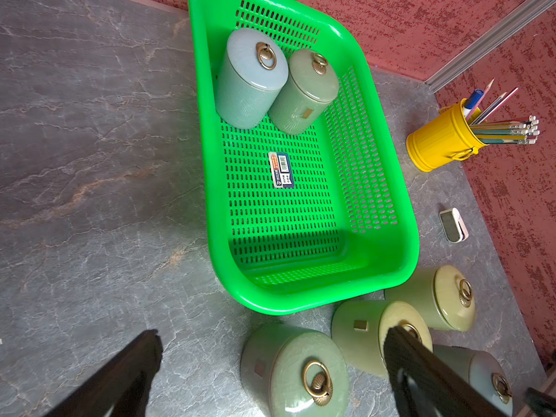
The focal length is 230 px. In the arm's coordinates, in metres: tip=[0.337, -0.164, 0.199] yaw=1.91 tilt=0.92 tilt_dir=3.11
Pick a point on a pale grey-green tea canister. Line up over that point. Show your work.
Pale grey-green tea canister: at (253, 73)
Where the gripper would land: (197, 318)
Offset right in the picture ≈ 0.019 m
Offset up in the picture ≈ 0.241 m
Picture right, in the arm's axes = (cos(yaw), sin(yaw)) = (cos(1.91), sin(1.91)) = (-0.333, 0.943)
Picture up, in the arm's axes = (-sin(yaw), cos(yaw)) = (-0.943, -0.333)
Move = offset right · picture right + offset up · picture up = 0.019 · (-0.333, 0.943) + 0.241 · (-0.943, -0.333) = (-0.234, -0.062) m
New position = tip + move = (0.337, -0.164) + (-0.234, -0.062) = (0.103, -0.226) m
Distance to move = √((-0.234)² + (-0.062)²) = 0.242 m
Lined up before moving (within 0.02 m)? 0.242 ≥ 0.02, so no
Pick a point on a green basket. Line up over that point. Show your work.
Green basket: at (311, 245)
Where the gripper would land: (197, 318)
Offset right in the picture ≈ 0.149 m
Offset up in the picture ≈ 0.086 m
Picture right, in the arm's axes = (cos(yaw), sin(yaw)) = (cos(1.91), sin(1.91)) = (-0.333, 0.943)
Picture up, in the arm's axes = (-sin(yaw), cos(yaw)) = (-0.943, -0.333)
Move = offset right · picture right + offset up · picture up = 0.149 · (-0.333, 0.943) + 0.086 · (-0.943, -0.333) = (-0.131, 0.112) m
New position = tip + move = (0.337, -0.164) + (-0.131, 0.112) = (0.206, -0.052) m
Distance to move = √((-0.131)² + 0.112²) = 0.172 m
Lined up before moving (within 0.02 m)? 0.172 ≥ 0.02, so no
